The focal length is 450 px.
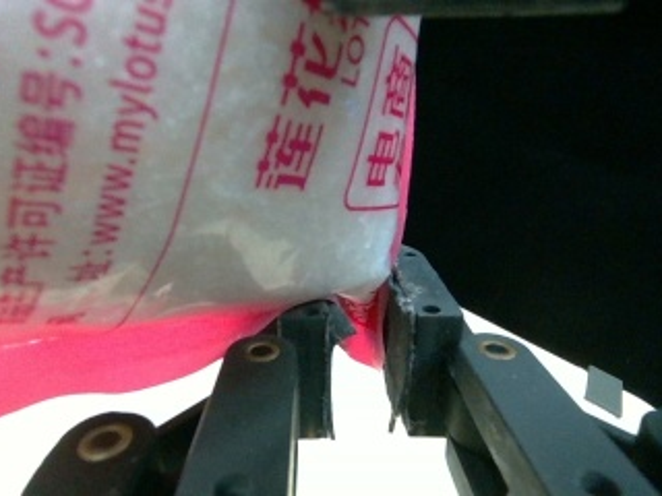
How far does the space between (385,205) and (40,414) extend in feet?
0.505

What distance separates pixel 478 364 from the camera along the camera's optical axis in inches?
2.71

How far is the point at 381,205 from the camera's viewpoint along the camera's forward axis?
7.7 centimetres

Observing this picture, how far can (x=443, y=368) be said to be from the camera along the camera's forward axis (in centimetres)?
7.9

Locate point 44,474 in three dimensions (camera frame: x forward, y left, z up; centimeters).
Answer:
(5.0, 3.3, -2.6)

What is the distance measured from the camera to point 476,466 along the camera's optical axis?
7.0 cm

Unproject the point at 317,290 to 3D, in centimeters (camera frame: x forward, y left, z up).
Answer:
(8.0, 0.2, -0.8)

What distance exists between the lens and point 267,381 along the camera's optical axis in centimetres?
6.4

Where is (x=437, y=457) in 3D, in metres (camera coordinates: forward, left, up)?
(0.187, -0.044, -0.087)

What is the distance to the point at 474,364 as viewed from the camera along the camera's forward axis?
2.71 inches

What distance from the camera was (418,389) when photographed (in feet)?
0.263

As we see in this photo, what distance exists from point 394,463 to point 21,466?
131mm

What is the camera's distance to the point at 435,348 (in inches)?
3.06

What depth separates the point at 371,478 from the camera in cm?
17.0
